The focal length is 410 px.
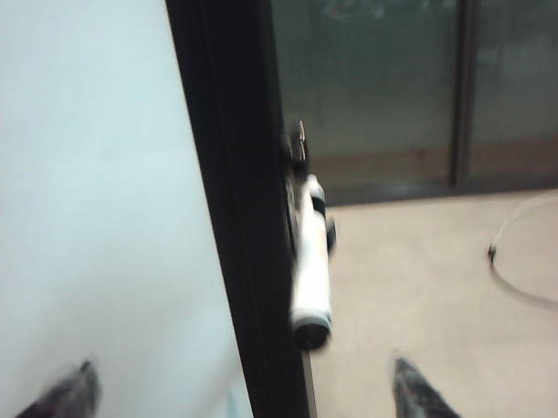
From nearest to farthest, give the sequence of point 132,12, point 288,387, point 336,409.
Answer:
point 132,12, point 288,387, point 336,409

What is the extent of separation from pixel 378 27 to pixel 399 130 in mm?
470

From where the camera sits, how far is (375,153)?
199.9cm

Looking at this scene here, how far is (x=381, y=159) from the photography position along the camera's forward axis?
2.014 m

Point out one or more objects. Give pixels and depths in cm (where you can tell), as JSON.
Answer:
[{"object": "whiteboard", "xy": [88, 190]}, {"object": "cable", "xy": [492, 254]}, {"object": "black shelf", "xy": [252, 264], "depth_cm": 18.8}, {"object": "door handle", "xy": [311, 264], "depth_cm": 18.0}]

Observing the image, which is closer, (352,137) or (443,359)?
(443,359)

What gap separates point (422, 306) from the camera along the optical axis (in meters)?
1.425

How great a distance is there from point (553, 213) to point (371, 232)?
2.768 feet

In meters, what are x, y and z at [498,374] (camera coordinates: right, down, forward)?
(0.610, 0.459, 1.140)

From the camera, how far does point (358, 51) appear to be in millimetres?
1777

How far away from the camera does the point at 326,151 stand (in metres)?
1.999

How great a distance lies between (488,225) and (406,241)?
39.0 centimetres

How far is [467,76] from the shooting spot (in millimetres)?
1802

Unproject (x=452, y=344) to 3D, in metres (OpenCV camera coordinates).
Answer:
(0.531, 0.414, 1.258)

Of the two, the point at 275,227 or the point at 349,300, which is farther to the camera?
the point at 349,300

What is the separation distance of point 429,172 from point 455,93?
15.53 inches

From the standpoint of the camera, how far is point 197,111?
0.557 ft

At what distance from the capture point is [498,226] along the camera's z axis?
1.836 metres
